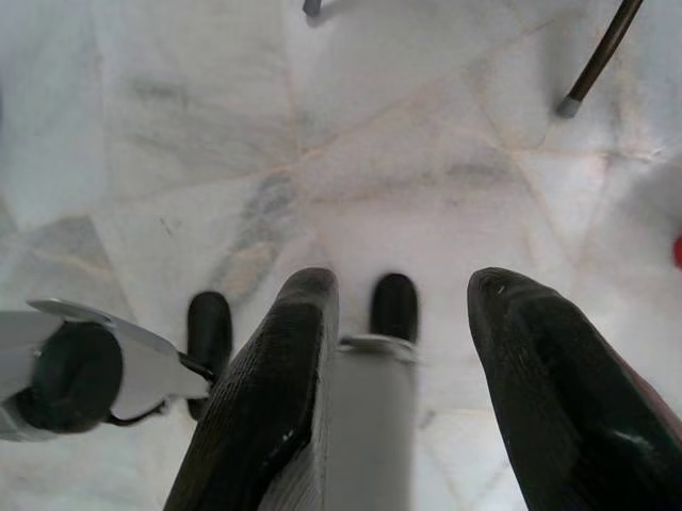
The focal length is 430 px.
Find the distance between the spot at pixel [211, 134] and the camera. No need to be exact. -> 68 centimeters
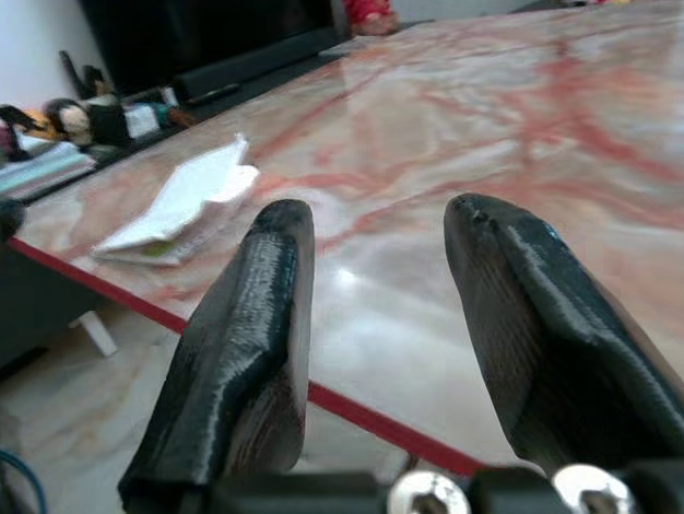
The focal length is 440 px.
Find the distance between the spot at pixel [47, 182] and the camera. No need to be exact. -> 99 centimeters
